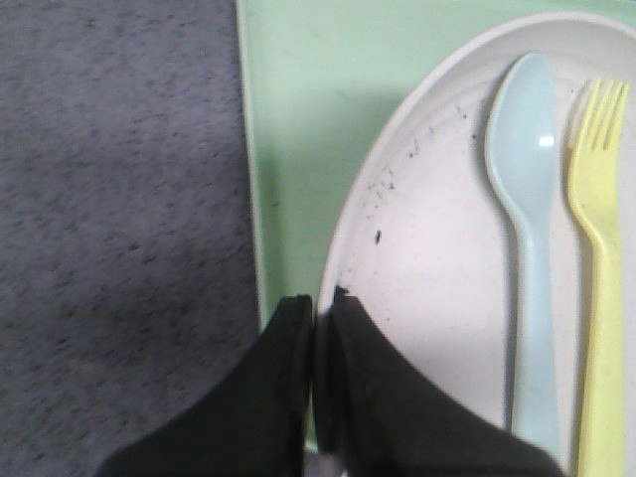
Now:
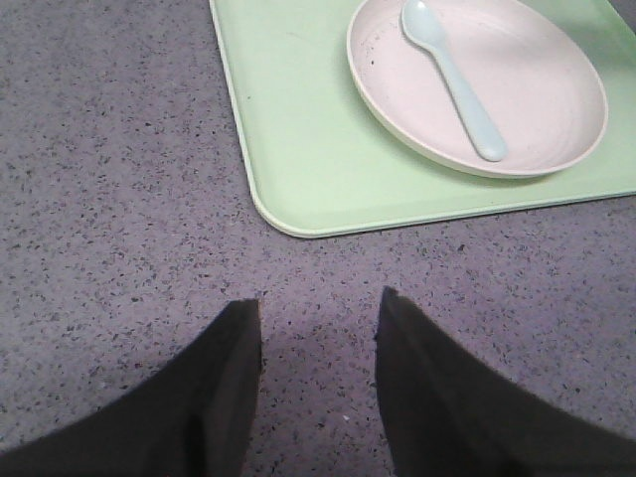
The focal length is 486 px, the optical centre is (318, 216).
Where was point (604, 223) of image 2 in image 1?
out of view
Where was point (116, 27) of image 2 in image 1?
[100, 61]
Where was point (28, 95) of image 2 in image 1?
out of view
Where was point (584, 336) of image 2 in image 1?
out of view
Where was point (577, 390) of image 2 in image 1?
out of view
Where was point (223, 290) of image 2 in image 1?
out of view
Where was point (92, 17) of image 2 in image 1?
[65, 38]
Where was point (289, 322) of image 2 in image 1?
out of view
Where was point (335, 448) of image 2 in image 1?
out of view
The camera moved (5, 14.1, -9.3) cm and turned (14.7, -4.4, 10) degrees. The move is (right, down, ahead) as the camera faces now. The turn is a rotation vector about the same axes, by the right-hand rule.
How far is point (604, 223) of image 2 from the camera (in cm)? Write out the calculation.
Same point in image 1: out of view, so can't triangulate
Estimated depth ≈ 34.1 cm
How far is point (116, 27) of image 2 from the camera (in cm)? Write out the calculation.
Same point in image 1: (100, 61)
Lens distortion: small
Without the rotation = (100, 61) rotated by (-14.7, 4.4, -10) degrees = (139, 227)
Shift in y = 227 - 27 = 200 px
Pixels from centre = 227 - 216 = 11 px
Depth = (focal length · move down - pixels from centre · move ahead) / shift = (486 · 14.1 - 11 · (-9.3)) / 200 = (6852.6 - (-102.3)) / 200 = 6954.9 / 200 = 34.8 cm
